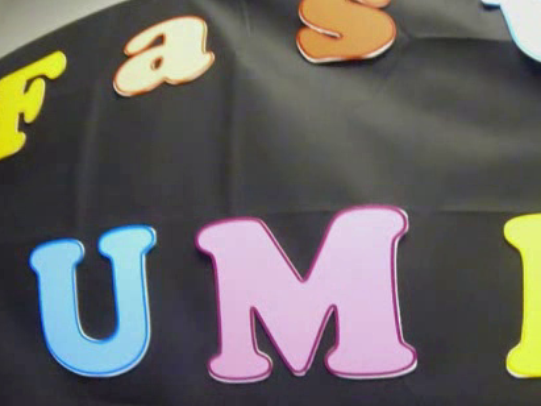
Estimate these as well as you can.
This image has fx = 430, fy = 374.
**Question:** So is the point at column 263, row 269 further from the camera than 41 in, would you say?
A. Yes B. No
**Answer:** B

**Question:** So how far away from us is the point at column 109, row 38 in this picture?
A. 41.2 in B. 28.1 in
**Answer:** A

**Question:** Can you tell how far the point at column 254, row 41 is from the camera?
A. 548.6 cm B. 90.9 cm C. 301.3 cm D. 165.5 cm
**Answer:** B

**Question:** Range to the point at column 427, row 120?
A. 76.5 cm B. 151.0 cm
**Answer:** A

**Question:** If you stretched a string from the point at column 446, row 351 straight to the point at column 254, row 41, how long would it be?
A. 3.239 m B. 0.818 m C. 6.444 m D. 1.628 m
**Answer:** B

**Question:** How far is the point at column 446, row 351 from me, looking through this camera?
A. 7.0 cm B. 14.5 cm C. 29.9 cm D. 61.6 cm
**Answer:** D

